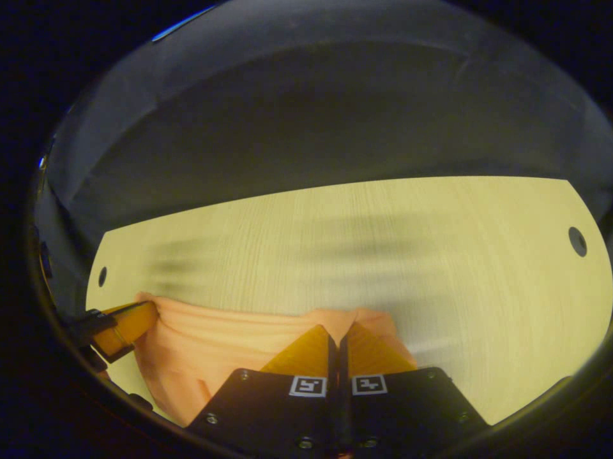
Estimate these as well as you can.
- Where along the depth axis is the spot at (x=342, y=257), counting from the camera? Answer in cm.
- 19.0 centimeters.
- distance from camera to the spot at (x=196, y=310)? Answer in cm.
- Roughly 18.4 centimeters from the viewpoint.
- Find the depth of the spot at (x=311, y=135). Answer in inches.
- Maybe 8.0 inches.
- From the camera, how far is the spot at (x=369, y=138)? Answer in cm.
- Maybe 20.2 centimeters.
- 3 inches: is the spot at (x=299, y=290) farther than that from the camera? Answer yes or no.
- Yes.
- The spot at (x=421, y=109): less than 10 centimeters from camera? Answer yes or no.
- No.
